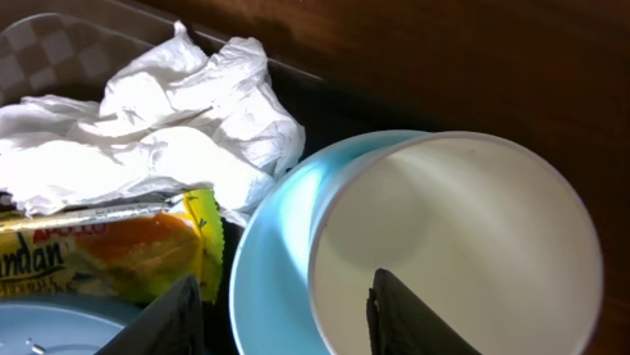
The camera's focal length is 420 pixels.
**Is the distance from the camera to point (62, 333) smaller than the distance from the camera to point (37, 205)?**
Nope

**please estimate depth for point (377, 109)**
19.4 centimeters

**Estimate the camera's range to point (146, 107).**
14.8 centimeters

**What's the 3D distance point (570, 318) to point (62, 333)?**
18.8 centimeters

**What depth would a depth sensor at the camera report for point (117, 142)?**
14.9 centimeters

